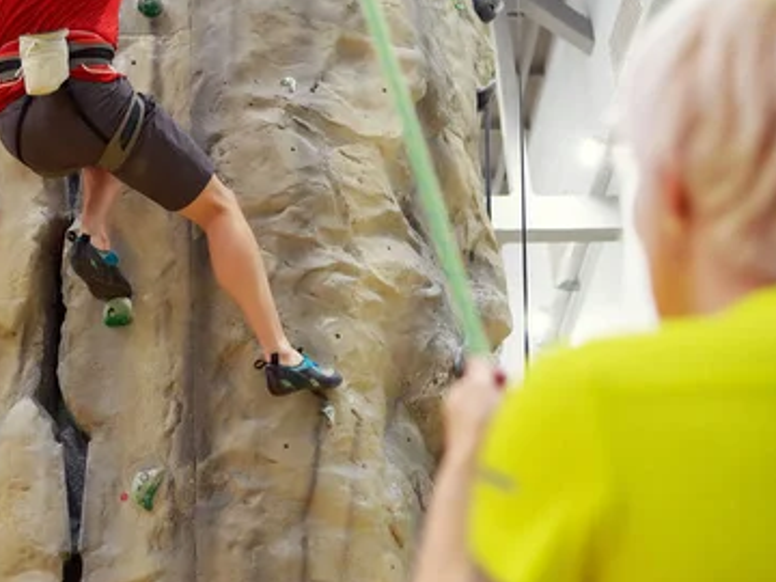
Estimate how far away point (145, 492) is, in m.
2.617
